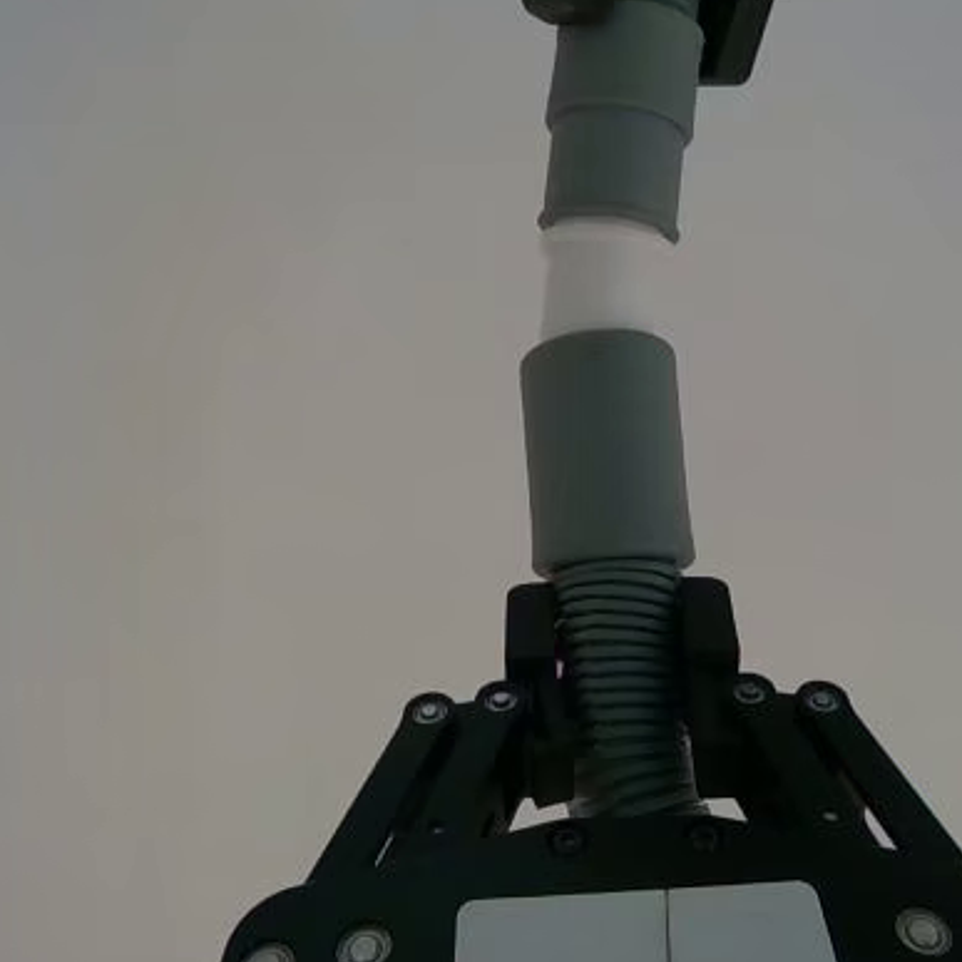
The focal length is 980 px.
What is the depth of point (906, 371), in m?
0.48
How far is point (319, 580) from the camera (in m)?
0.48
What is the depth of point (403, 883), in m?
0.11
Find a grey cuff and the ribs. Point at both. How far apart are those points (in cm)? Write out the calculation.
Grey cuff: at (605, 446), depth ≈ 16.5 cm
Ribs: at (620, 702), depth ≈ 15.8 cm
Offset in the image plane ≈ 4.2 cm
Depth offset = 16.5 - 15.8 = 0.7 cm
Total distance = sqrt(offset in the image plane^2 + depth offset^2) = sqrt(4.2^2 + 0.7^2) = 4.3 cm
